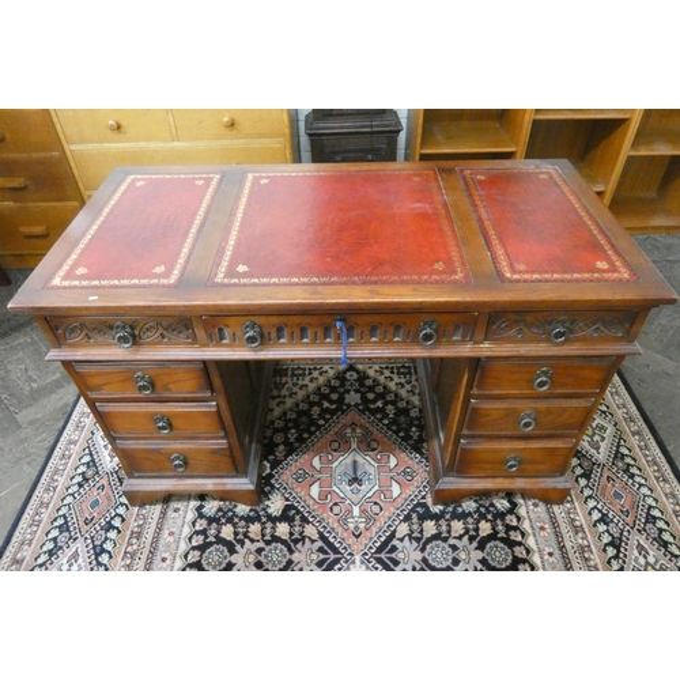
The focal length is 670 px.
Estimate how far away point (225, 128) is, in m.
2.537
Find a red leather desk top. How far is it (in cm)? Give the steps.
Position in the image: (343, 242)
Opposite edges: (44, 259), (631, 242)
Apparent size = √((631 − 44)² + (259 − 242)²) = 587 px
Real size ≈ 138.3 cm
Distance from the camera = focal length × real size ÷ apparent size = 670 × 138.3 ÷ 587 = 157.9 cm
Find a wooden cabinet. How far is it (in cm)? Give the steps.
Position in the image: (169, 139)
Opposite edges: (65, 142), (289, 133)
Apparent size = √((289 − 65)² + (142 − 133)²) = 224 px
Real size ≈ 84.4 cm
Distance from the camera = focal length × real size ÷ apparent size = 670 × 84.4 ÷ 224 = 252.4 cm
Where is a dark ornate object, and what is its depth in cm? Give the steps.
Position in the image: (352, 135)
Opposite edges: (305, 131), (397, 135)
Apparent size = √((397 − 305)² + (135 − 131)²) = 92 px
Real size ≈ 35.2 cm
Distance from the camera = focal length × real size ÷ apparent size = 670 × 35.2 ÷ 92 = 256.3 cm
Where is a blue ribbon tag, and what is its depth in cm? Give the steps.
Position in the image: (344, 342)
Opposite edges: (340, 320), (346, 367)
Apparent size = √((346 − 340)² + (367 − 320)²) = 47 px
Real size ≈ 10.6 cm
Distance from the camera = focal length × real size ÷ apparent size = 670 × 10.6 ÷ 47 = 151.1 cm
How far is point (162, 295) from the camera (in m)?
1.457
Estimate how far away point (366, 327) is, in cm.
150.6
